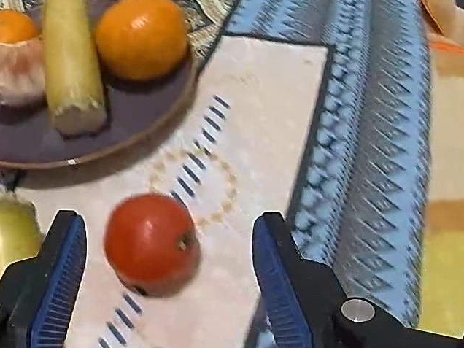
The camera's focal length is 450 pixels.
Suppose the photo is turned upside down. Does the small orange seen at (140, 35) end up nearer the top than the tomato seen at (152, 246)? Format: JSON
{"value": "no"}
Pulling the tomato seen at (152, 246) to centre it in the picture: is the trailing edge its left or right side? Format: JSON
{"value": "left"}
